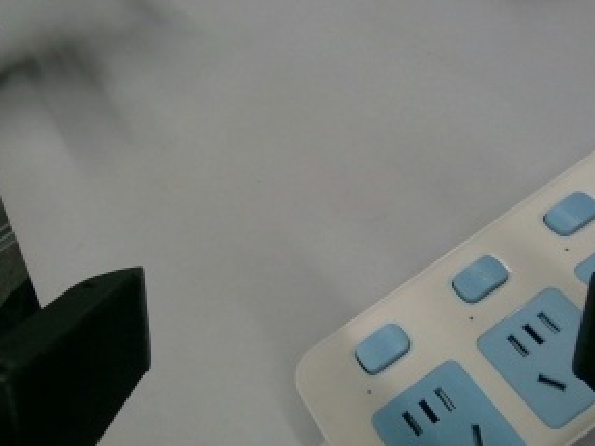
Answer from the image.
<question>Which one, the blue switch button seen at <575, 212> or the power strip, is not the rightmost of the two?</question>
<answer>the power strip</answer>
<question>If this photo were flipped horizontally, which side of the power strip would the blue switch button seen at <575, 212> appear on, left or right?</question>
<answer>left</answer>
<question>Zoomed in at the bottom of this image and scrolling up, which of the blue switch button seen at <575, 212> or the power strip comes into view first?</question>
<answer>the power strip</answer>
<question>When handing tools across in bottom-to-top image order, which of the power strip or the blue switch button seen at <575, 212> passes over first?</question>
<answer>the power strip</answer>
